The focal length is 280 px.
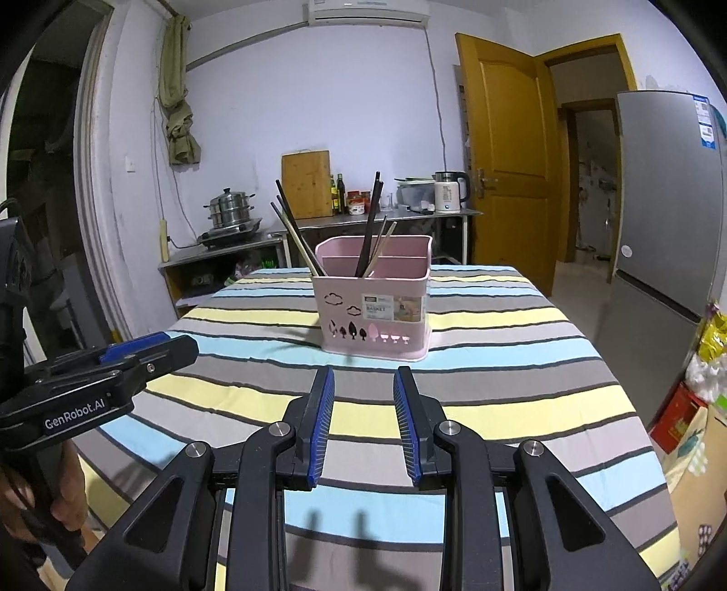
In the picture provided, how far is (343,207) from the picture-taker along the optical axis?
1.696 metres

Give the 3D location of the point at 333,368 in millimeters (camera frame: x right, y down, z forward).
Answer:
(-36, 78, 341)

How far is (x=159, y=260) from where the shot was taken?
1228mm

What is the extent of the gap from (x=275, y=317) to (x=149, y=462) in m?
0.327

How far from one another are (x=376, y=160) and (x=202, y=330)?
63.23 inches

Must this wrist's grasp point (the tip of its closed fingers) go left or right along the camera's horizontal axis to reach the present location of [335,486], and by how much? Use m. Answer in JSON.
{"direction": "left", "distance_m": 0.023}

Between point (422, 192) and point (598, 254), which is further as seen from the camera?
point (598, 254)

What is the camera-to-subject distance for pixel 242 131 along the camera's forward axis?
4.726ft

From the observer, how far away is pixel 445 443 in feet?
0.236

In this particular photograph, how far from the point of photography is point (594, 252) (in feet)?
8.617

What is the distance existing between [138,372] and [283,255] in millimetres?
1332

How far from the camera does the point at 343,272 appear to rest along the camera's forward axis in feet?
1.212

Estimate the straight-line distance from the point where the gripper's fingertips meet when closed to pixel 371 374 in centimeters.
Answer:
20.1

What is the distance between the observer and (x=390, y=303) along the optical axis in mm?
322

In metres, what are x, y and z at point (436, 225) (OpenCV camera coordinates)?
(0.497, -0.527, 1.762)

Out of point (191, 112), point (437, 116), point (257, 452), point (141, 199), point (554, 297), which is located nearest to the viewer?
point (257, 452)

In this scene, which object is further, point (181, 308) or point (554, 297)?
point (554, 297)

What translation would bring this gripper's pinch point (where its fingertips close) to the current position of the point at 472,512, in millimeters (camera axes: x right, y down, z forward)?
(24, 10, -83)

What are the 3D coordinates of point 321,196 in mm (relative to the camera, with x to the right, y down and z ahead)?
(-251, -673, 1635)

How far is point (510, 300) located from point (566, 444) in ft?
1.012

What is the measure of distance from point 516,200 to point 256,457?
1.954 meters

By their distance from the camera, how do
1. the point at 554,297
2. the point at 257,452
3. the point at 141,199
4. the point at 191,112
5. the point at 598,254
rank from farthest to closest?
1. the point at 598,254
2. the point at 554,297
3. the point at 191,112
4. the point at 141,199
5. the point at 257,452

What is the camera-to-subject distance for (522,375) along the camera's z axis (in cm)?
28.1

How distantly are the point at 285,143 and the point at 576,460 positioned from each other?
1922mm

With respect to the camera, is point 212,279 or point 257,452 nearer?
point 257,452

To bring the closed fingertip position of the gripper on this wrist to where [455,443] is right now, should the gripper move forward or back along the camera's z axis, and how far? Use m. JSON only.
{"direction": "back", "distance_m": 0.059}

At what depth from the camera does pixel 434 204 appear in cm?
159.6
